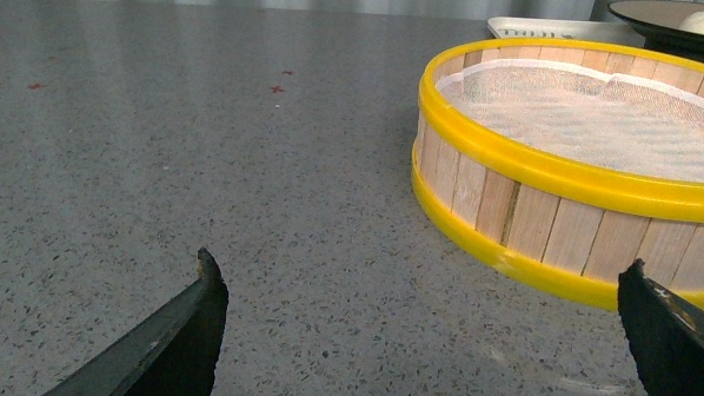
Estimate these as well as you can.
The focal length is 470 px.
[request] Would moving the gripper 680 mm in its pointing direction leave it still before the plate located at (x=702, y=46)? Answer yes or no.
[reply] no
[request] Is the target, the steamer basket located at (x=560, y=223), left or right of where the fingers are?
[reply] right
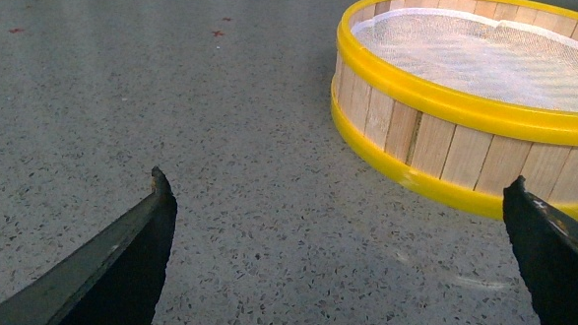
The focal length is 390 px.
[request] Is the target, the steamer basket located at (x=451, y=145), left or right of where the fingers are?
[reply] right
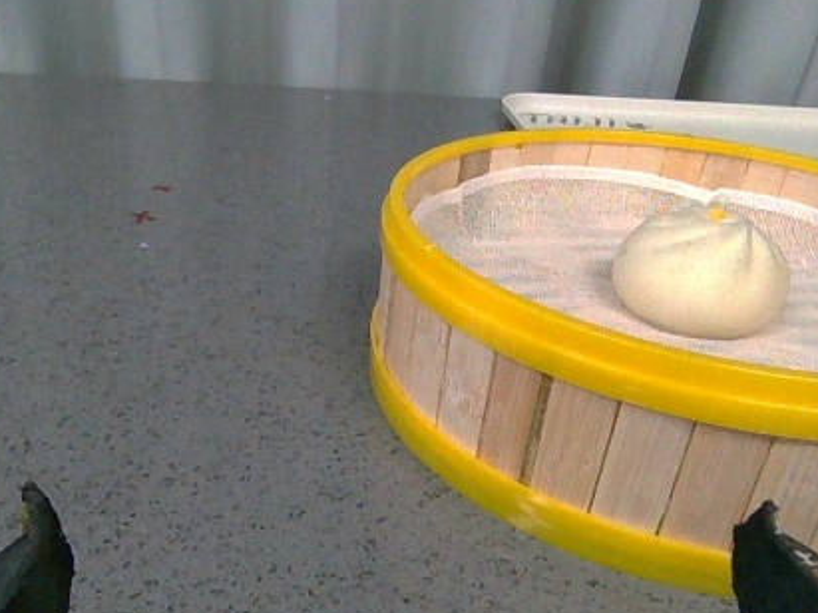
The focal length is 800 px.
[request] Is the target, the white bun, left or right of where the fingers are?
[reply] right
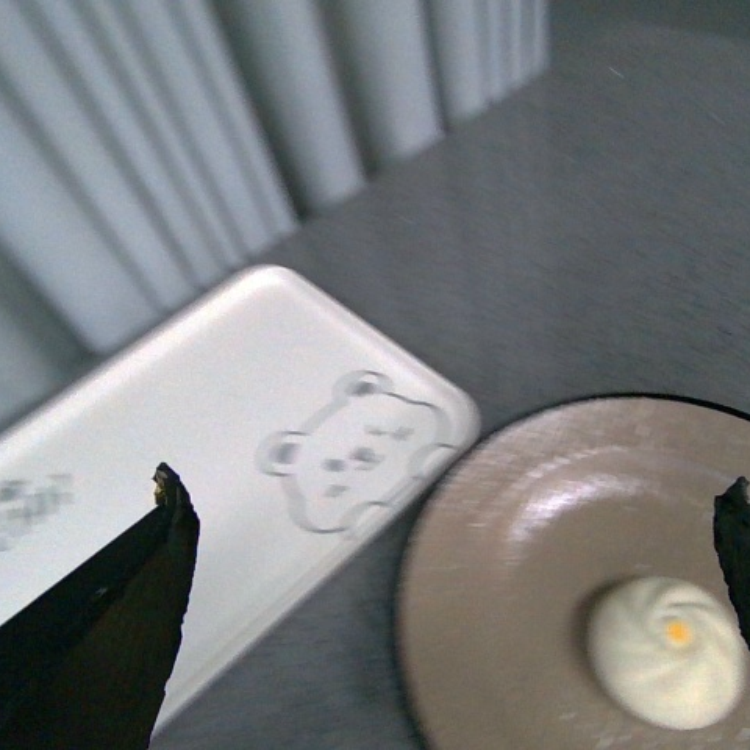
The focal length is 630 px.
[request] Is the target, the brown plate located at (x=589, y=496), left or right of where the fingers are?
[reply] right
